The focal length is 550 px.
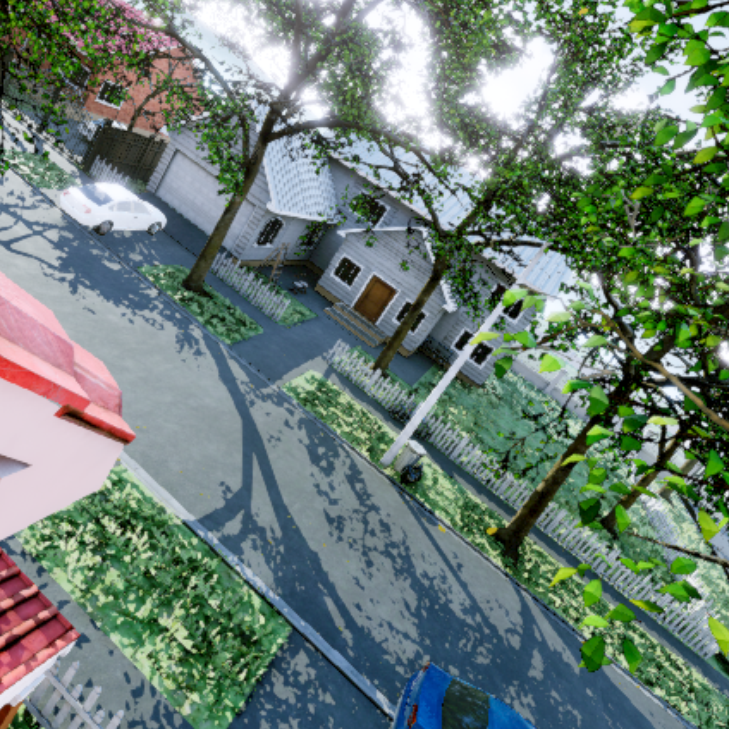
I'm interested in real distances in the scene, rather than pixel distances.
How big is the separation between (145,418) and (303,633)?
5.76m

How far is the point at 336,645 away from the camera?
35.6ft

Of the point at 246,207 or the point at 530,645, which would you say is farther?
the point at 246,207

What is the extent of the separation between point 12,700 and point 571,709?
1290cm

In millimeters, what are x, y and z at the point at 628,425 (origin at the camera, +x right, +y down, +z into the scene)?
(993, 215, 2183)

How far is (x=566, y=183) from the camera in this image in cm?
1477

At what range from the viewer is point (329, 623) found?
36.6 feet

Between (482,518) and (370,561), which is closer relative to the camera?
(370,561)

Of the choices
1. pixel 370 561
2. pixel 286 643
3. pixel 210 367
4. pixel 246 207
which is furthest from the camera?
pixel 246 207

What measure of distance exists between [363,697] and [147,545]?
4.59 metres

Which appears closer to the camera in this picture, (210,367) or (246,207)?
(210,367)

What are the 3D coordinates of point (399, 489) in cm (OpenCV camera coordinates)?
(100, 363, 1715)

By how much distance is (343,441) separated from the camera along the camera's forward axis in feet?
57.3

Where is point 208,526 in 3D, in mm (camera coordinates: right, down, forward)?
(-3141, 3173, 11263)

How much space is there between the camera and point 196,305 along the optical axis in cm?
1918

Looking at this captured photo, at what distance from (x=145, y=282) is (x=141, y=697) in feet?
44.8

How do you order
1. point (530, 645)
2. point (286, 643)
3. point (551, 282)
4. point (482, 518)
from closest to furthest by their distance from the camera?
point (286, 643) → point (530, 645) → point (482, 518) → point (551, 282)

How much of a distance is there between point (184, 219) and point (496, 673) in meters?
20.7

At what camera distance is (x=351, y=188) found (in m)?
30.0

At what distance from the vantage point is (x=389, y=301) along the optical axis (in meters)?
27.6

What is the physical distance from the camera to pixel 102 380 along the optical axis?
1.73m

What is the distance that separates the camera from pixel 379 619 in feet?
39.6

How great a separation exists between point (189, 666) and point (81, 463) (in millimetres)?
8320
